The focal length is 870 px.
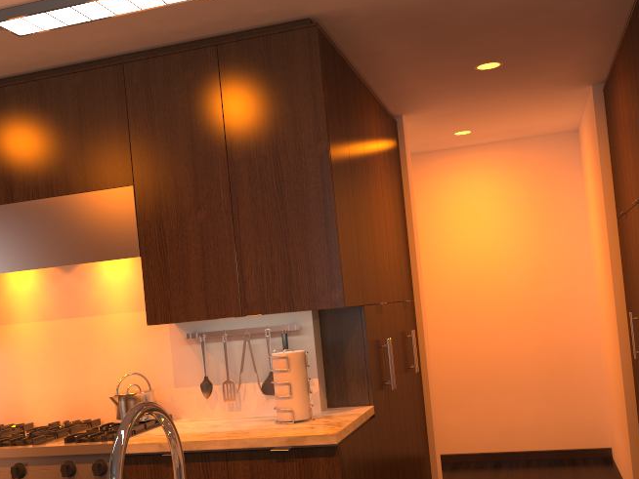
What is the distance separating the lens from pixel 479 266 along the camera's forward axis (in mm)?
7204

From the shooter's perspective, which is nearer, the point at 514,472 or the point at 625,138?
the point at 625,138

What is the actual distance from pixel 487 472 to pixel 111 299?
374cm

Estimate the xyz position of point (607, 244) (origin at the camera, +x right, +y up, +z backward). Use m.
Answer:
(1.79, -0.04, -5.55)

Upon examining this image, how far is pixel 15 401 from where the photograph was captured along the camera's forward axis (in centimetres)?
421

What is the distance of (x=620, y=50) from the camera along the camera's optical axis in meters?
4.47

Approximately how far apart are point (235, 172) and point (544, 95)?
2.74m

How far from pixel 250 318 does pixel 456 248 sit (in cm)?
362

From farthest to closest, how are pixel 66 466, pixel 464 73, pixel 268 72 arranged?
pixel 464 73 > pixel 268 72 > pixel 66 466

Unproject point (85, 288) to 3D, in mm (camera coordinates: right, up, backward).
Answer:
(-1141, -237, -4152)

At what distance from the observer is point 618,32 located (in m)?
4.45

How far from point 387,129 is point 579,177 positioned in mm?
2408

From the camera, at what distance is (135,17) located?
3432mm

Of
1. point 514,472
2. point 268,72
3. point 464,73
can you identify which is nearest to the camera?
point 268,72

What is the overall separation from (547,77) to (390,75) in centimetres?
104

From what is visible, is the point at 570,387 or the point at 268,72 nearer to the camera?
the point at 268,72

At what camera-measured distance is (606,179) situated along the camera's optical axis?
18.0 ft

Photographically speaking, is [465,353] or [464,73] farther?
[465,353]

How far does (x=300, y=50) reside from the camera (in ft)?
12.0

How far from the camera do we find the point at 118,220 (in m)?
3.79

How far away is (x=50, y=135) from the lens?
12.8ft

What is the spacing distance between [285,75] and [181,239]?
0.82 metres

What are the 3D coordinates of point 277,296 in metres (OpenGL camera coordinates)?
(-0.17, -0.24, -3.61)
